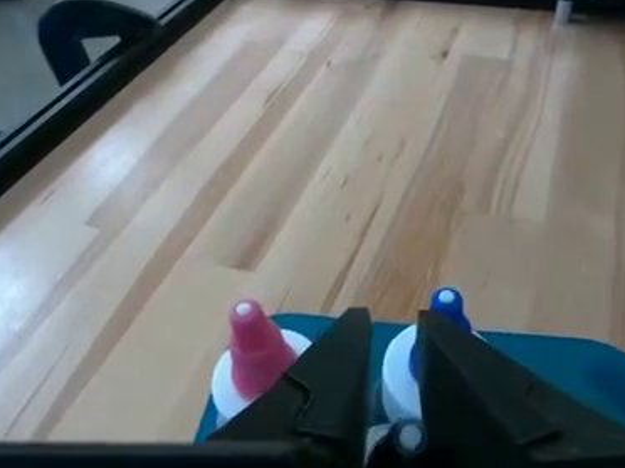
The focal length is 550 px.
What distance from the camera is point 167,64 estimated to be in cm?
46.1

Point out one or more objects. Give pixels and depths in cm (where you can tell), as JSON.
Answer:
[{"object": "white dropper bottle", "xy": [402, 386]}, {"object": "teal rectangular box", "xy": [600, 376], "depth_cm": 15.3}]

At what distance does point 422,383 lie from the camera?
9.6cm

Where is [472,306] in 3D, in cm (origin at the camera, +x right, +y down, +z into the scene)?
(7.6, 3.4, 25.1)

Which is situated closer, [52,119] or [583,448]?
[583,448]

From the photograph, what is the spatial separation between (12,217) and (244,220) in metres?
0.145

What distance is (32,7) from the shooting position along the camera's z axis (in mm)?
3087

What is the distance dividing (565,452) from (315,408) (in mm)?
29

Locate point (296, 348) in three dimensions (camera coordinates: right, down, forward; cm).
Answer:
(-0.3, 2.7, 12.8)

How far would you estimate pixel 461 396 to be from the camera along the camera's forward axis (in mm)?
76

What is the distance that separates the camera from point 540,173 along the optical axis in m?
0.311

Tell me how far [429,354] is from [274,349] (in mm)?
38

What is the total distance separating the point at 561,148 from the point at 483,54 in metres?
0.129

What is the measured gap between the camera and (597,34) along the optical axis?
1.383 feet

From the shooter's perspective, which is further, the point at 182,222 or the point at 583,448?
the point at 182,222

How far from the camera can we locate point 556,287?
0.824 feet

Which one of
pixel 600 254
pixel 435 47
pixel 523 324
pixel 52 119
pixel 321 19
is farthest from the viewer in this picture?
pixel 321 19

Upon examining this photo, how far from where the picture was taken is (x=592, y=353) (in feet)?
0.505
